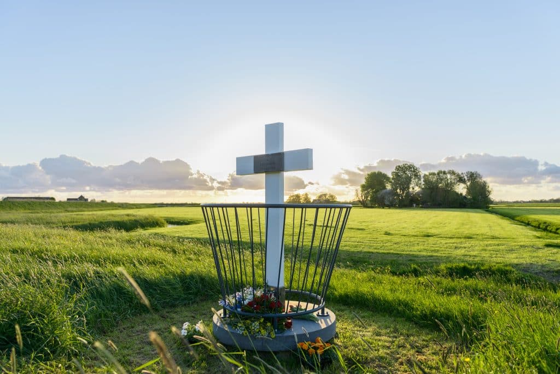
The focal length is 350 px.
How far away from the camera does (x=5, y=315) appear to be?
3320 mm

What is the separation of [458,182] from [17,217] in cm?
4731

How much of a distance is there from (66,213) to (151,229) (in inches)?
505

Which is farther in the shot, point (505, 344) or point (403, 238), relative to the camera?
point (403, 238)

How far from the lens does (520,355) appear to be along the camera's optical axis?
2471mm

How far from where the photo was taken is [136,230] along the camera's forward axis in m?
20.1

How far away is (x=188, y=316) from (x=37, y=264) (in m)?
2.55

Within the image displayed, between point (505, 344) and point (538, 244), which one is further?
point (538, 244)

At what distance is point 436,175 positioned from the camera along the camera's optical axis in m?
47.9

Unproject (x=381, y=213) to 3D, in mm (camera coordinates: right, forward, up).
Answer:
(8743, 30438, -2286)

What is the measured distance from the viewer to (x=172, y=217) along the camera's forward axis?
26.7 m

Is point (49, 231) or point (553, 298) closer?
point (553, 298)

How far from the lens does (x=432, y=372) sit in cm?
300

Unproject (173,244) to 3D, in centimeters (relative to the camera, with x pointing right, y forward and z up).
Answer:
(-291, 966, -158)

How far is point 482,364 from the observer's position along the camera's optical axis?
7.44 ft

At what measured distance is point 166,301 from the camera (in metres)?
5.07

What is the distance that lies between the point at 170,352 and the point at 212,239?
121 centimetres

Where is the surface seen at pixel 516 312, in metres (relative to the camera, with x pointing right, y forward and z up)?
(2.14, 3.20, -1.14)

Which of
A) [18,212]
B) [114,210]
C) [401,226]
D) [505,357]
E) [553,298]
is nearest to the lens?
[505,357]

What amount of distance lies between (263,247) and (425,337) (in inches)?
196

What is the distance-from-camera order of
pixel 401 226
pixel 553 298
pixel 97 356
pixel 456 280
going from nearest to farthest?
1. pixel 97 356
2. pixel 553 298
3. pixel 456 280
4. pixel 401 226

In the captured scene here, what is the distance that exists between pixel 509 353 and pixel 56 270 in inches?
216

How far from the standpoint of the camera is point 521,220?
88.0 ft
